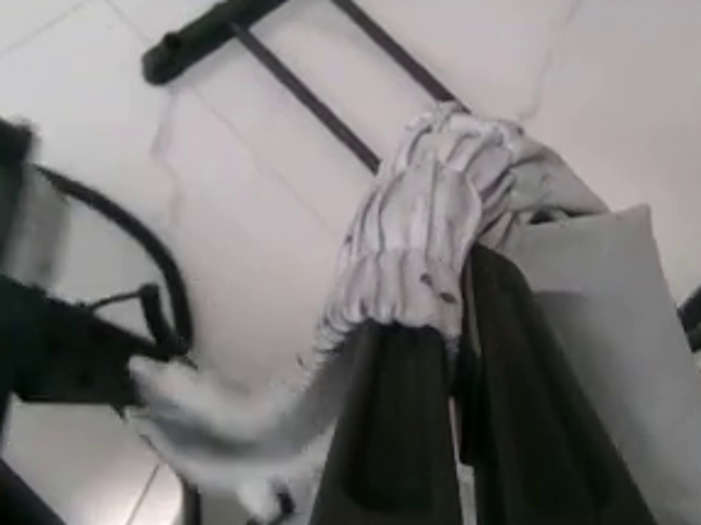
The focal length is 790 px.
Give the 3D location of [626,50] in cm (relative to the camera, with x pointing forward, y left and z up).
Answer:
(113.7, -40.2, 31.0)

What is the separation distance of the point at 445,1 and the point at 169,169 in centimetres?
46.8

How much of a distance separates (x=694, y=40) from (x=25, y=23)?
954 millimetres

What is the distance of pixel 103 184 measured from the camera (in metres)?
1.01

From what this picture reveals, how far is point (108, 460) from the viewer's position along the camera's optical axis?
2.740 ft

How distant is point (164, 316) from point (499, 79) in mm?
562

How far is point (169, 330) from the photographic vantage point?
930 mm

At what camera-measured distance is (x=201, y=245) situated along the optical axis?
0.99 metres

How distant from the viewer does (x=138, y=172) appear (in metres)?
1.02

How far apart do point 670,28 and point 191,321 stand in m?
0.81

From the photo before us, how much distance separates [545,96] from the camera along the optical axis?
1.10 m

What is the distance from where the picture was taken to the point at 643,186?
1062 millimetres

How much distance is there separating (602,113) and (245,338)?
58.4 centimetres

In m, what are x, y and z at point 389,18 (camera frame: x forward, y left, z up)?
(1.130, -0.057, 0.349)

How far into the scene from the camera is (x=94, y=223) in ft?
3.26

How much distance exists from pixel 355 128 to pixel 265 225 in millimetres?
186

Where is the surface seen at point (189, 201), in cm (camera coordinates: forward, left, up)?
(101.3, 20.4, 7.8)

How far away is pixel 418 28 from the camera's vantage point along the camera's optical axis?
3.696ft
